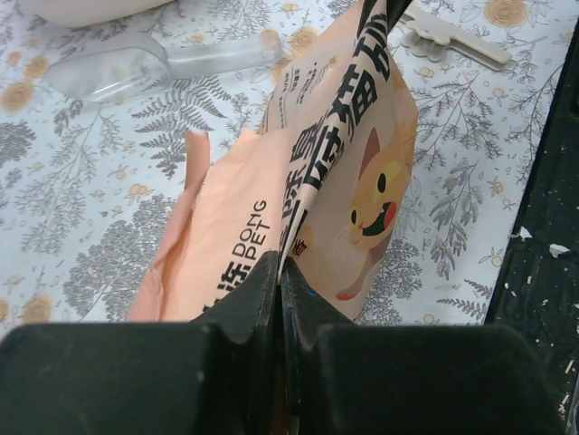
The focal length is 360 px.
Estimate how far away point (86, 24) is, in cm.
40.1
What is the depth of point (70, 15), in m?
0.381
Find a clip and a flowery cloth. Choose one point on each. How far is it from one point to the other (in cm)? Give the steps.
Clip: pixel (431, 35), depth ~ 33.0 cm
Flowery cloth: pixel (91, 172), depth ~ 35.4 cm
Offset in the image plane ~ 35.4 cm
Depth offset = 35.4 - 33.0 = 2.4 cm
Distance = sqrt(offset in the image plane**2 + depth offset**2) = sqrt(35.4**2 + 2.4**2) = 35.5 cm
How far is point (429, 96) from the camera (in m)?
0.333
